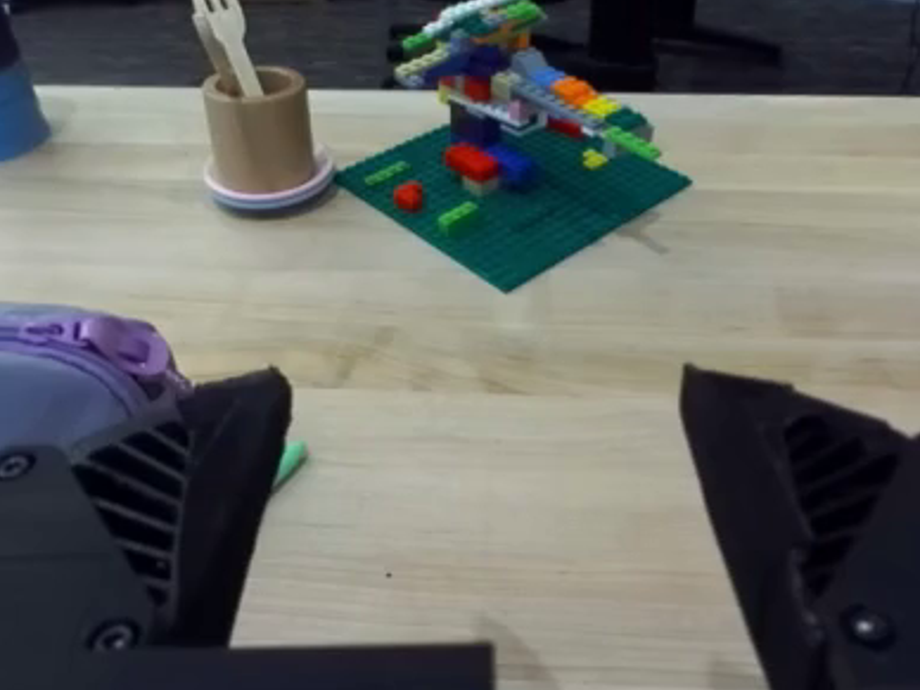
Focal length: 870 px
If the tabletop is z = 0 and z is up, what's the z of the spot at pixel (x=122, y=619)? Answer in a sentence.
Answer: Measured up from the tabletop, the spot at pixel (x=122, y=619) is at 8.1 inches.
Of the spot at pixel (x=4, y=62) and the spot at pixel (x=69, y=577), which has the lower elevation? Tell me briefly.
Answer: The one that's lower is the spot at pixel (x=4, y=62).
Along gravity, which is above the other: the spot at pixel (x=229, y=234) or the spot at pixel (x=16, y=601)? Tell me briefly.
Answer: The one that's higher is the spot at pixel (x=16, y=601).
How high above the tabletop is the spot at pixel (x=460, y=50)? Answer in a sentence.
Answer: Relative to the tabletop, the height of the spot at pixel (x=460, y=50) is 3.4 inches.
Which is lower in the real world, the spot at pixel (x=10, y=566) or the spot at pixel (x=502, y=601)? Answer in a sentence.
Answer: Of the spot at pixel (x=10, y=566) and the spot at pixel (x=502, y=601), the spot at pixel (x=502, y=601) is lower.
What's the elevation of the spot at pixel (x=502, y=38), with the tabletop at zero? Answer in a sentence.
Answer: Relative to the tabletop, the height of the spot at pixel (x=502, y=38) is 3.5 inches.
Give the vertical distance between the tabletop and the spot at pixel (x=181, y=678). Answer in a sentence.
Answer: Relative to the tabletop, the height of the spot at pixel (x=181, y=678) is 8.4 inches.
